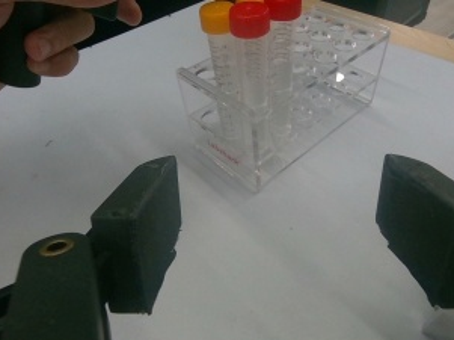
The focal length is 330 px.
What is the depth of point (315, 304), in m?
0.192
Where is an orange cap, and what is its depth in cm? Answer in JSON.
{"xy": [210, 18], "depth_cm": 17.9}
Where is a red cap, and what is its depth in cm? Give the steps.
Pixel: (252, 30)
Edge pixels: (230, 20), (269, 20)
Span in pixels = 269 − 230 = 39 px
Physical span ≈ 2.0 cm
Distance from the camera = focal length × physical span / span in pixels = 330 × 2.0 / 39 = 16.9 cm
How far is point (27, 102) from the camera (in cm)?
34.5
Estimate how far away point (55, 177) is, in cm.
27.0
